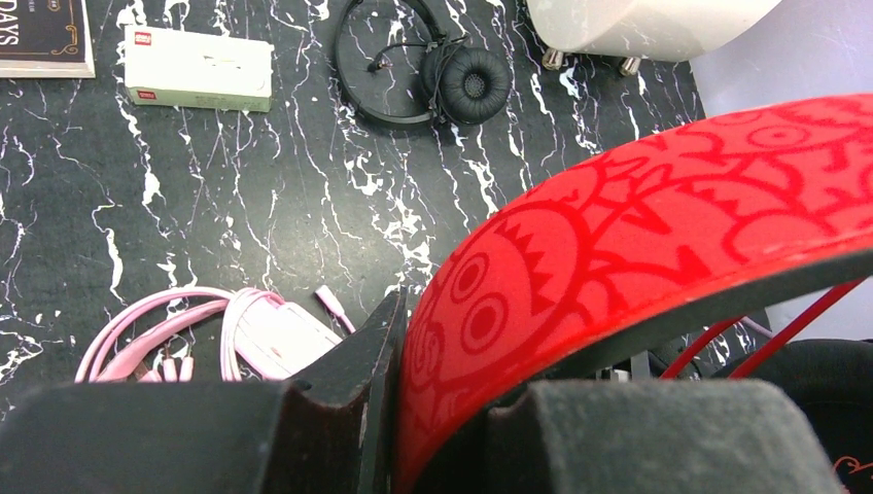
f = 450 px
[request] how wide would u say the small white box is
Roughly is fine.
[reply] 6 cm
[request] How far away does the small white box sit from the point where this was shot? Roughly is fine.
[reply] 37 cm
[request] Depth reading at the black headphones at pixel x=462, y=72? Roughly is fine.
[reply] 42 cm
